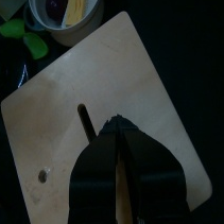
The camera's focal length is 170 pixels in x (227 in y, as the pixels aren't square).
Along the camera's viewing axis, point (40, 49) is 285 mm out.
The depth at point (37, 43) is 285 mm.
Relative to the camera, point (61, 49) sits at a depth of 290 mm.
